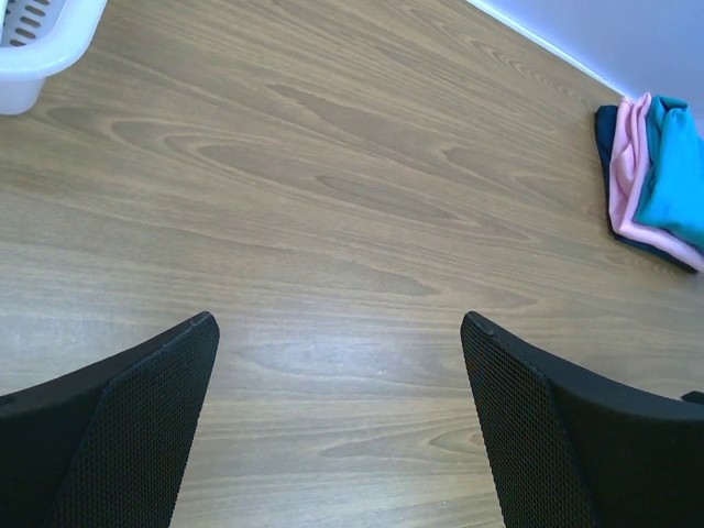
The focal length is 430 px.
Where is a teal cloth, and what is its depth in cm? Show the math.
Location: (671, 204)
Endpoints: (669, 98), (669, 230)
Apparent span = 230 - 98 = 132 px
Physical span ≈ 17.4 cm
Distance from the camera = focal length × physical span / apparent span = 430 × 17.4 / 132 = 56.7 cm
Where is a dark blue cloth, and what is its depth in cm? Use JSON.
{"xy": [605, 118], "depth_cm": 61.2}
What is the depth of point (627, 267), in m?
0.572
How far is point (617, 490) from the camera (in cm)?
6.2
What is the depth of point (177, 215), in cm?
29.7
